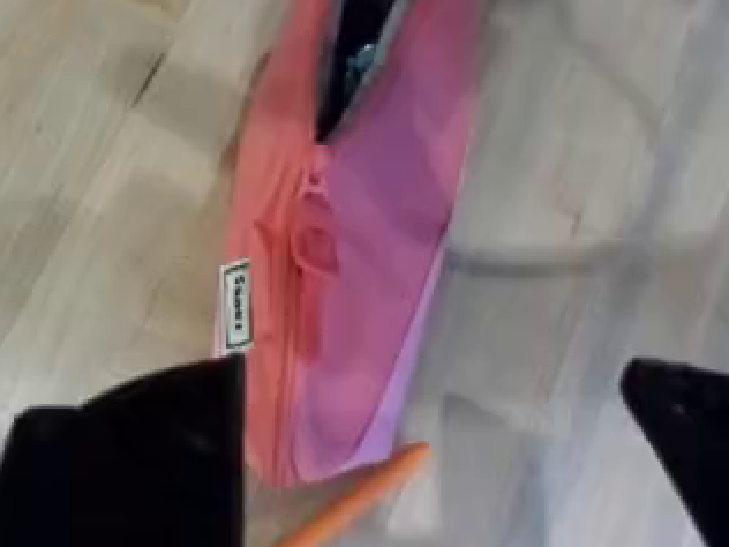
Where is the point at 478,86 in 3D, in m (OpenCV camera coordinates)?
(0.053, -0.090, 0.422)

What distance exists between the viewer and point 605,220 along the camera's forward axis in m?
0.41

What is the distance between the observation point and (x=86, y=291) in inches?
14.14

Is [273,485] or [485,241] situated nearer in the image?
[273,485]

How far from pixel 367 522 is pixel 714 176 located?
9.25 inches

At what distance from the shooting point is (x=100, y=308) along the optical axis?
359 mm

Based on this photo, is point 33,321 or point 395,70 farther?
point 33,321

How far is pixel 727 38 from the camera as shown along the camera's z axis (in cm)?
45.4

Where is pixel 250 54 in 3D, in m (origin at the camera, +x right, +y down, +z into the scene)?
(-0.055, -0.105, 0.405)

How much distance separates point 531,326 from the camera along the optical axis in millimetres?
393

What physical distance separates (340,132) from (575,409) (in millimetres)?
170

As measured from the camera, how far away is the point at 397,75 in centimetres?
32.2

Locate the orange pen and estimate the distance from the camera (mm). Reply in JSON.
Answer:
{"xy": [328, 527], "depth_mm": 346}

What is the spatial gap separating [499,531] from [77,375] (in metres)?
0.19

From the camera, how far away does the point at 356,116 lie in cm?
31.1

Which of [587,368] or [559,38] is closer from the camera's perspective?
[587,368]

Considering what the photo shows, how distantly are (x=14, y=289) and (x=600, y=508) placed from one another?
0.893 feet

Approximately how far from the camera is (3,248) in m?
0.36
